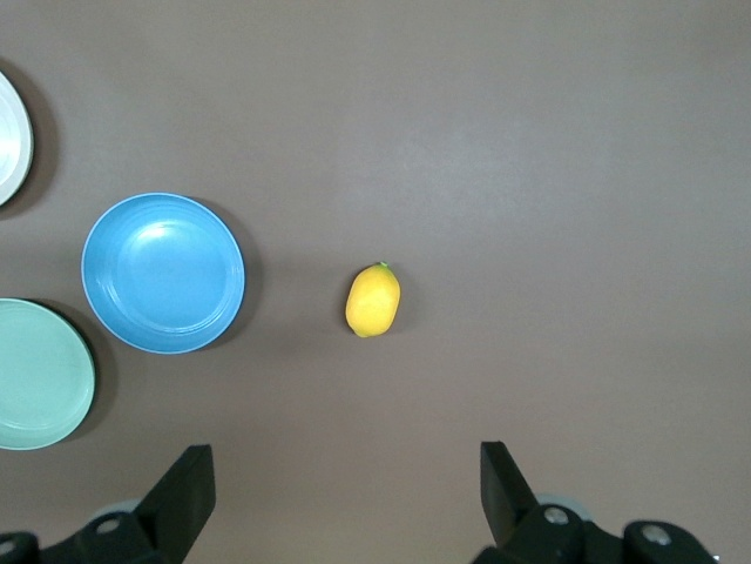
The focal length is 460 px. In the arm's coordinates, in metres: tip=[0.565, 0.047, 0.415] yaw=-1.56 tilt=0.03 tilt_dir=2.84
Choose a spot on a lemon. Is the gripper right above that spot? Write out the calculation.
Lemon: pixel (373, 294)
Where the gripper would land: (368, 290)
Error right in the image ≈ 0.006 m
Error up in the image ≈ -0.004 m
Image right, in the arm's axes = (cos(yaw), sin(yaw)) = (cos(-1.56), sin(-1.56)) = (0.011, -1.000)
Image up, in the arm's axes = (-sin(yaw), cos(yaw)) = (1.000, 0.011)
Move = error right · image right + error up · image up = 0.006 · (0.011, -1.000) + (-0.004) · (1.000, 0.011) = (-0.004, -0.006) m
Goal = tip + move = (0.565, 0.047) + (-0.004, -0.006) = (0.561, 0.041) m
Distance to move = √((-0.004)² + (-0.006)²) = 0.007 m
Lined up (within 0.02 m)? 0.007 < 0.02, so yes
